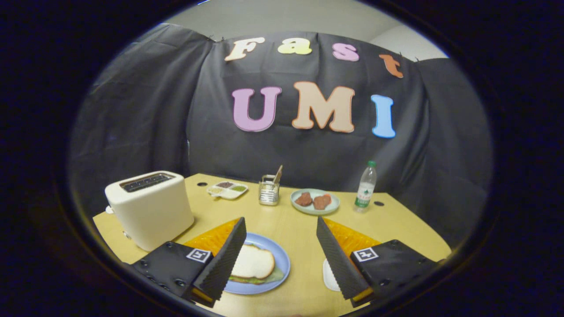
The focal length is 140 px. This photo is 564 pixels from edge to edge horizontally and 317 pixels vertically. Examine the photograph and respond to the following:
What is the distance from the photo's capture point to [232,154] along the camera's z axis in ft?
2.955

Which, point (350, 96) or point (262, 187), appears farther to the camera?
point (350, 96)

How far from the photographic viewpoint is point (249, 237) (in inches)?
12.48

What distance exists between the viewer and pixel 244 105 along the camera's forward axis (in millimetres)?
846

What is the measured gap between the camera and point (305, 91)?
78.3cm

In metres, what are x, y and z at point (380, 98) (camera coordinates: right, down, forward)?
(0.628, -0.503, 0.717)

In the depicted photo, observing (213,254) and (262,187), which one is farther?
(262,187)

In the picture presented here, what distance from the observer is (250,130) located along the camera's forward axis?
2.853 feet

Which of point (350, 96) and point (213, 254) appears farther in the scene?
point (350, 96)

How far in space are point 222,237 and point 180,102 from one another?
3.540 ft

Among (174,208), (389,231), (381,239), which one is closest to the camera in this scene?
(174,208)

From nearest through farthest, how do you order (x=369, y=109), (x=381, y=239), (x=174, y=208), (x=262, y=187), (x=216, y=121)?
(x=174, y=208), (x=381, y=239), (x=262, y=187), (x=369, y=109), (x=216, y=121)

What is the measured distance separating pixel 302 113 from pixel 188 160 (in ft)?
2.909

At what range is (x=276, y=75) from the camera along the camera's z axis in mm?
785

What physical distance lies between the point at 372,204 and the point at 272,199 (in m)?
0.489

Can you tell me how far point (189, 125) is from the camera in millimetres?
851

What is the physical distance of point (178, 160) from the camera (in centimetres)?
81.5

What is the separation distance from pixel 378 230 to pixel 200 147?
1.132 metres

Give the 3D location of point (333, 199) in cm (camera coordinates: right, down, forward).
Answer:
(21.2, 18.3, 60.6)

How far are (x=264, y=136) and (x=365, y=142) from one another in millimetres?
631

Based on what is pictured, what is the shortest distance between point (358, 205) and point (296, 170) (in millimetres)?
451

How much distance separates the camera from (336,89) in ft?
2.489

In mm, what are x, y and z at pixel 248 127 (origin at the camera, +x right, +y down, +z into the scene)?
(-238, -263, 868)
